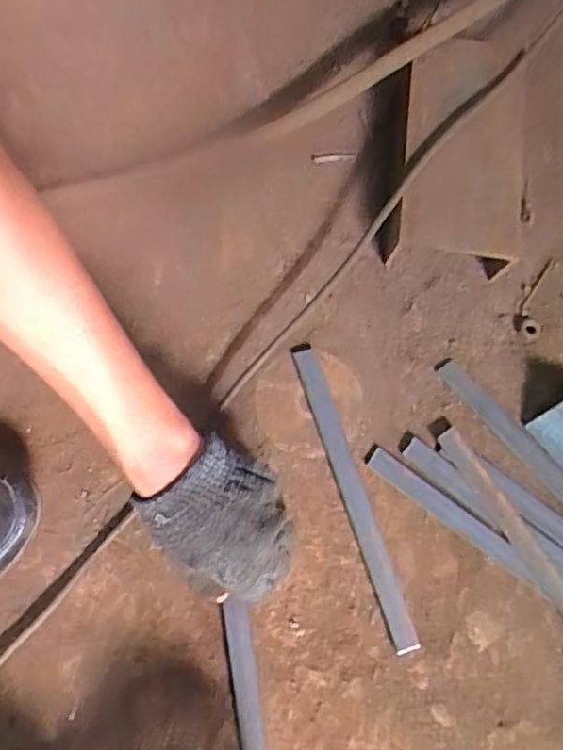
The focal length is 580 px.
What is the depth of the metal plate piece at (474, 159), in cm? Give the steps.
Edges: (462, 40), (456, 253)
True size ≈ 19.1 cm
Size in pixels = √((462 − 456)² + (253 − 40)²) = 213 px
Depth = focal length × true size ÷ size in pixels = 580 × 19.1 ÷ 213 = 52.0 cm
